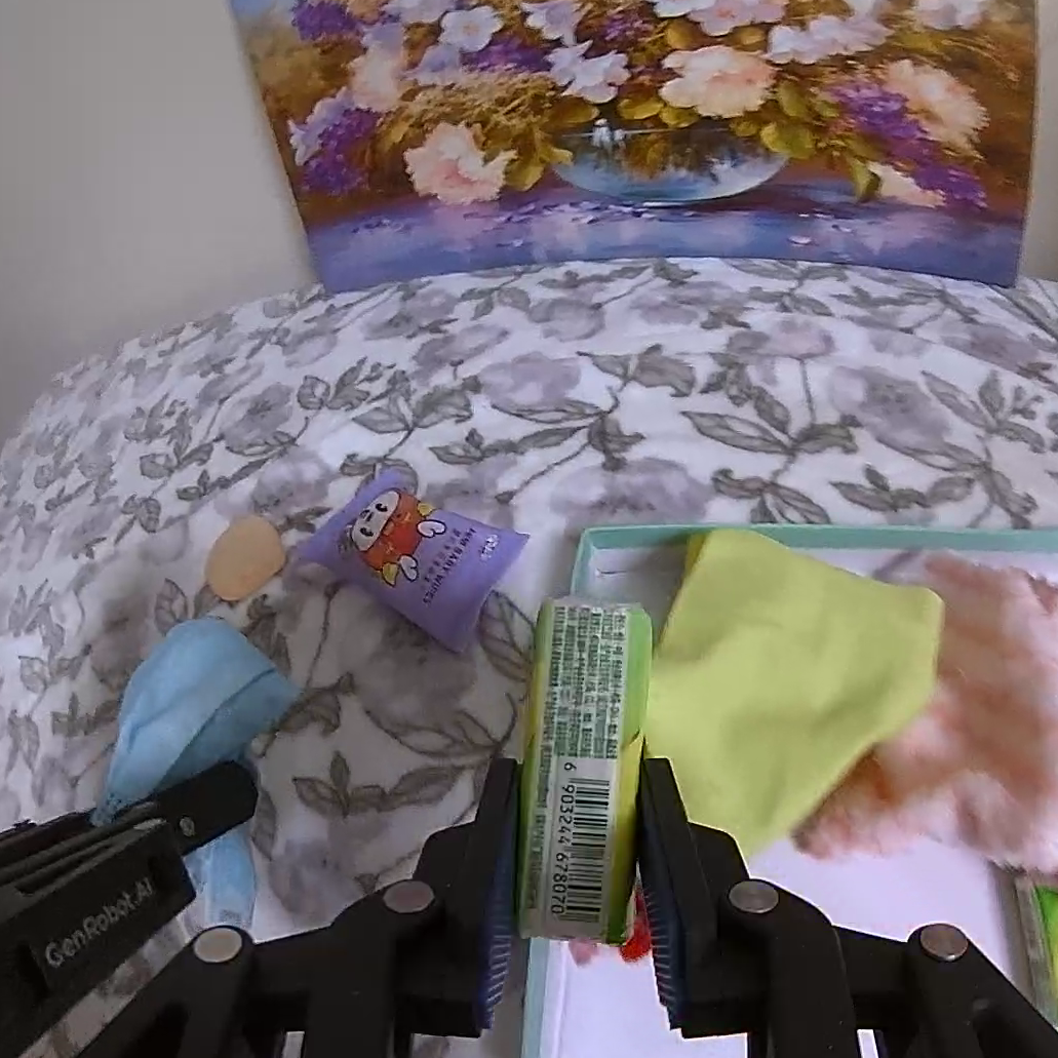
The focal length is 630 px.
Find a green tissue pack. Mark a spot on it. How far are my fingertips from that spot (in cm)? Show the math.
Where the fingertips would meet: pixel (576, 785), depth ≈ 12.9 cm
Green tissue pack: pixel (582, 761), depth ≈ 10.9 cm
Ahead = object depth - fingertip depth = 10.9 - 12.9 = -2.0 cm
Right of the fingertips ≈ 0.1 cm
Down from the fingertips ≈ -1.0 cm
Straight-line distance = √(ahead² + right² + down²) = √((-2.0)² + 0.1² + (-1.0)²) = 2.2 cm
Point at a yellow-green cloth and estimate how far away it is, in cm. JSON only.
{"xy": [785, 678], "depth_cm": 16.5}
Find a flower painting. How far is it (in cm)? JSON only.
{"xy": [632, 83], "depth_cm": 32.3}
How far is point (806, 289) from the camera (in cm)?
38.5
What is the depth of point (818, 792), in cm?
16.6
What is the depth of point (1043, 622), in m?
0.166
